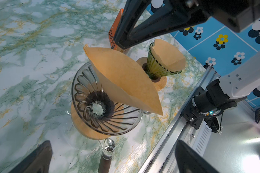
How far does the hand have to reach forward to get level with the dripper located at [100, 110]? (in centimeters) 12.6 centimetres
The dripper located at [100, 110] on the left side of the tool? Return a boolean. True
